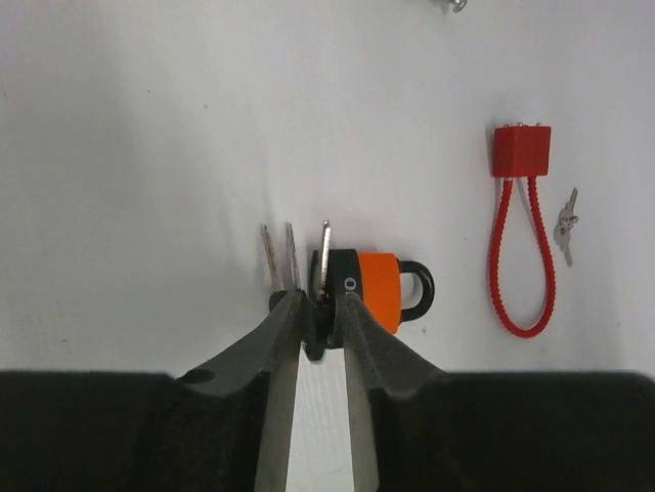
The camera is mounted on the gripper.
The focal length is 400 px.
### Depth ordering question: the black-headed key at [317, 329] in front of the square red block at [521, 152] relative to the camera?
Yes.

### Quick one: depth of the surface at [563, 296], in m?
0.285

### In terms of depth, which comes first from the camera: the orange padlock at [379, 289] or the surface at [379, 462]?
surface at [379, 462]

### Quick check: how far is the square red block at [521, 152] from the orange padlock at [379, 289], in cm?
13.0

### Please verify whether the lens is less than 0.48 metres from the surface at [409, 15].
Yes.

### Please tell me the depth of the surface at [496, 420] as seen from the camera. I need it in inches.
1.2

